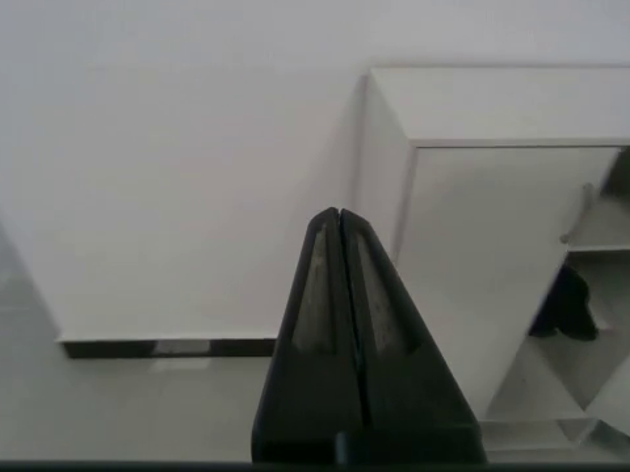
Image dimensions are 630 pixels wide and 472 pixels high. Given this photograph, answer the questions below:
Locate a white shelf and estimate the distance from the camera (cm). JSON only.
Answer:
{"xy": [621, 235], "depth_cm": 52.1}

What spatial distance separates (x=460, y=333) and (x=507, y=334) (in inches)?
2.55

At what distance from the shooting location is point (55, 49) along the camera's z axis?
1.835ft

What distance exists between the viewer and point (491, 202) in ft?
1.501

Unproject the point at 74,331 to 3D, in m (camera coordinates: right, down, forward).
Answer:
(-0.513, 0.203, 0.888)

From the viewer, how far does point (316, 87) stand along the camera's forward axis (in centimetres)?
59.9

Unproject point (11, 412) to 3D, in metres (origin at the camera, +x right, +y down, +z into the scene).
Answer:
(-0.612, 0.355, 0.829)

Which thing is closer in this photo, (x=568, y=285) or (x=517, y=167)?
(x=517, y=167)

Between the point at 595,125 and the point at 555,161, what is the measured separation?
0.054 m

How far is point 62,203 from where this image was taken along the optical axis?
70.0cm

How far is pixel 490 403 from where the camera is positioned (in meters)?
0.716

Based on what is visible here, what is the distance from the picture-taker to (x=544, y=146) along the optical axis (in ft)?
1.381

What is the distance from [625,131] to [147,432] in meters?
0.872

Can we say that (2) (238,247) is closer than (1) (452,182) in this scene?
No

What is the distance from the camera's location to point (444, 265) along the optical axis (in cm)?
51.1

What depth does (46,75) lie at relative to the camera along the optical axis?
0.579 metres

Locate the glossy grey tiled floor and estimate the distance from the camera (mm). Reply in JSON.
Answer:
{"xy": [42, 407], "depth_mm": 839}

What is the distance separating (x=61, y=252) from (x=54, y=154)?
0.203 meters

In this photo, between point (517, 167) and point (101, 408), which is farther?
point (101, 408)
